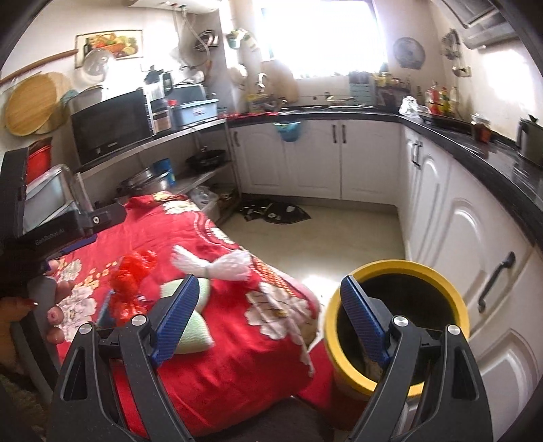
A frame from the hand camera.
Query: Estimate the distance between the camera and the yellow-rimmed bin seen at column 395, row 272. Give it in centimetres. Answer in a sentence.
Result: The yellow-rimmed bin seen at column 395, row 272 lies at roughly 35.2 cm from the camera.
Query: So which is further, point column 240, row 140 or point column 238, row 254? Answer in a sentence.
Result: Of point column 240, row 140 and point column 238, row 254, the one sitting further away is point column 240, row 140.
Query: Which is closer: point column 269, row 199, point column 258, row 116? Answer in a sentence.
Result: When point column 269, row 199 and point column 258, row 116 are compared by distance to the camera, the closer is point column 258, row 116.
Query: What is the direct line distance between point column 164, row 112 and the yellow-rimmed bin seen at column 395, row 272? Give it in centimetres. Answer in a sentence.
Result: The estimated distance from the yellow-rimmed bin seen at column 395, row 272 to point column 164, row 112 is 129.2 cm.
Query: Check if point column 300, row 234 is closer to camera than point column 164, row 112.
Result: no
